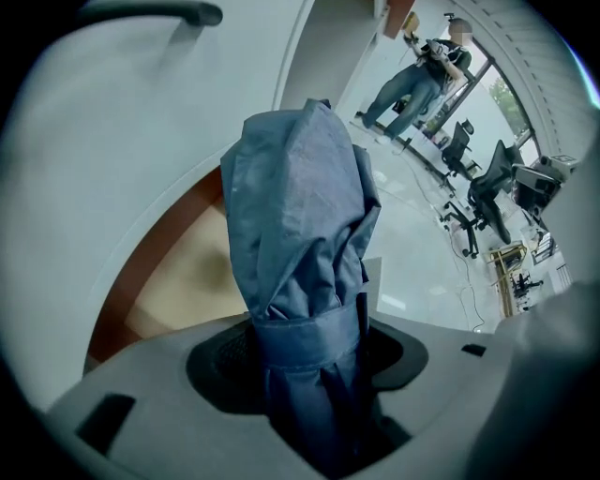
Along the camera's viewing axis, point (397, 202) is 727 mm out.
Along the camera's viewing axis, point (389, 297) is 423 mm out.
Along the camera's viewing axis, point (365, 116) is 1235 mm out.
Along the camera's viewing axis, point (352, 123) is 1339 mm out.
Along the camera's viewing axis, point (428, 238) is 691 mm out.
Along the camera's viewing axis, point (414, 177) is 1163 mm out.
